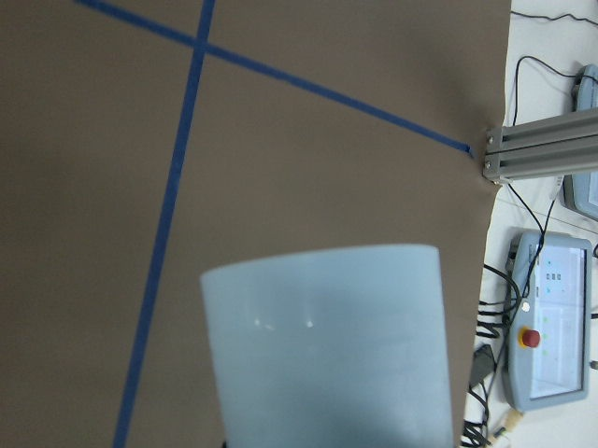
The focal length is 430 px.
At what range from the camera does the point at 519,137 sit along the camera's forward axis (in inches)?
20.05

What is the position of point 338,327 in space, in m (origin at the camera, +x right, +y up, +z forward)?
(0.010, -0.027, 0.110)

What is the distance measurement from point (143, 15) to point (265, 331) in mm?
329

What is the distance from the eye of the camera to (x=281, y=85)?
0.409m

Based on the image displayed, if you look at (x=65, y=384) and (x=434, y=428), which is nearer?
(x=434, y=428)

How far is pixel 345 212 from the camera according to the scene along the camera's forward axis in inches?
17.43

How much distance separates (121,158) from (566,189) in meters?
0.803

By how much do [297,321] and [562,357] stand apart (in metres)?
0.829

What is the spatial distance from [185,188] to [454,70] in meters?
0.366

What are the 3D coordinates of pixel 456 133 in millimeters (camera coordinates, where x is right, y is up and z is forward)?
(191, 108, 527)

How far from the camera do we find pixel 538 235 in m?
0.735

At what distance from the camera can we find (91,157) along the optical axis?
1.069ft

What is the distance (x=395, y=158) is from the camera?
47.8 centimetres

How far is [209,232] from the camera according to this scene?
0.371 meters

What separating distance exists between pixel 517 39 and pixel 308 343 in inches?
32.81

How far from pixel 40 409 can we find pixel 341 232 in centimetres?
29.1

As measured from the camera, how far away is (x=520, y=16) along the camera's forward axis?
769mm

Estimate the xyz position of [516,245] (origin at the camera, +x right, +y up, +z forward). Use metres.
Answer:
(0.364, -0.039, 0.727)

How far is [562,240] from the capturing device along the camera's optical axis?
30.32 inches

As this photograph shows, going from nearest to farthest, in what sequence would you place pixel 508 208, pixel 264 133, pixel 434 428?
1. pixel 434 428
2. pixel 264 133
3. pixel 508 208

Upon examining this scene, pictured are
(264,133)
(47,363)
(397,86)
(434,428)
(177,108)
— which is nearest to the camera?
(434,428)

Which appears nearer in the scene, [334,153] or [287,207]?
[287,207]

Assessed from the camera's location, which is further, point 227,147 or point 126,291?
point 227,147
